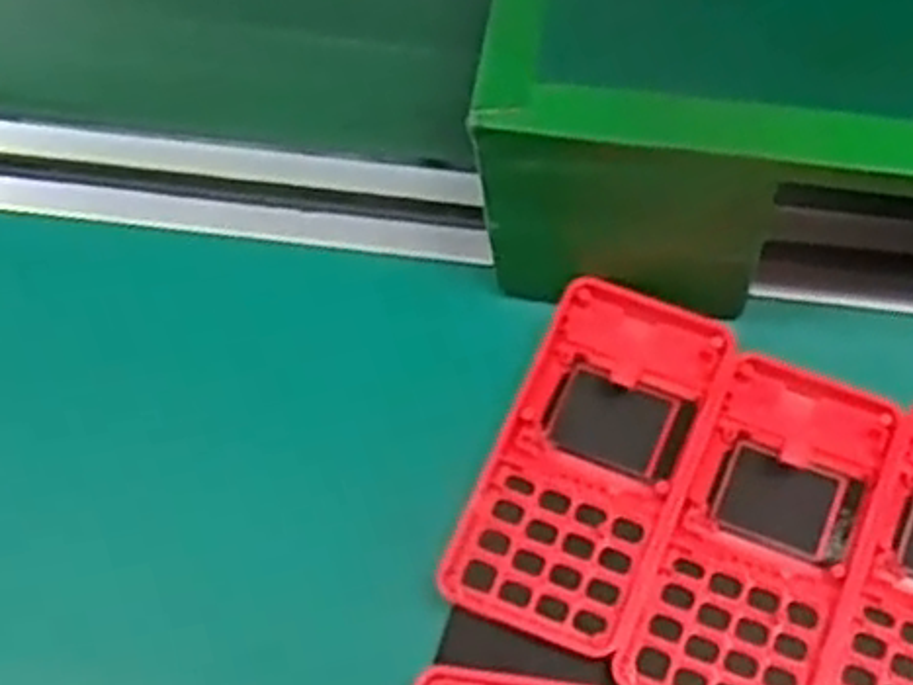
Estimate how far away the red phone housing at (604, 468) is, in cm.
41.3
